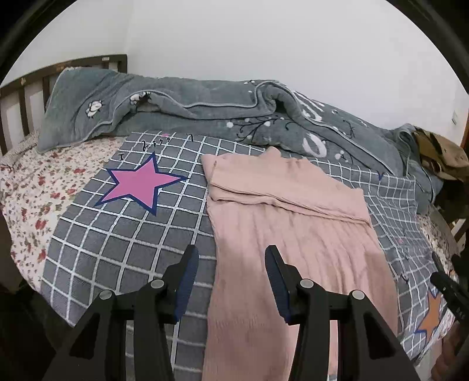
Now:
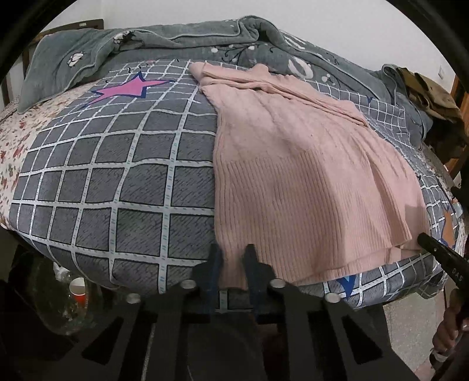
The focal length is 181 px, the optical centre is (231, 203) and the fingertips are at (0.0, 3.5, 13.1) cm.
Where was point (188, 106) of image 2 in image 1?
[193, 242]
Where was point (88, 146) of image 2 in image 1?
[111, 272]
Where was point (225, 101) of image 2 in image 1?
[226, 241]
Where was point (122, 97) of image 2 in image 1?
[135, 205]
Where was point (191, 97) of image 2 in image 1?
[197, 223]
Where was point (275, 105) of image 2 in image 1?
[273, 233]
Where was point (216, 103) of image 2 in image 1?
[217, 243]
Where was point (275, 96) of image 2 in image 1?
[277, 212]
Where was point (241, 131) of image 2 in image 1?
[232, 290]
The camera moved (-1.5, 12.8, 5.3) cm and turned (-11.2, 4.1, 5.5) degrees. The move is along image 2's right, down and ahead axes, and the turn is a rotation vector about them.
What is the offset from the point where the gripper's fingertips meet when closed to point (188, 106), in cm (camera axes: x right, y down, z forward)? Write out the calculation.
Same point in image 1: (193, 242)
Lens distortion: too large to triangulate
Depth by eye ≈ 18.9 cm
Right of the camera ≈ -5.1 cm
Down from the camera ≈ -11.6 cm
From the fingertips = (right, down, depth) − fingertips = (-5.1, -11.6, 18.9) − (0.0, 3.5, 13.1) = (-5.1, -15.1, 5.8) cm
Between the fingers? no
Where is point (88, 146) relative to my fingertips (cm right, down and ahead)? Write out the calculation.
Same point in image 1: (111, 272)
Lens distortion: too large to triangulate
Depth by eye ≈ 13.6 cm
Right of the camera ≈ -14.8 cm
Down from the camera ≈ -6.0 cm
From the fingertips = (right, down, depth) − fingertips = (-14.8, -6.0, 13.6) − (0.0, 3.5, 13.1) = (-14.8, -9.5, 0.5) cm
Between the fingers? no
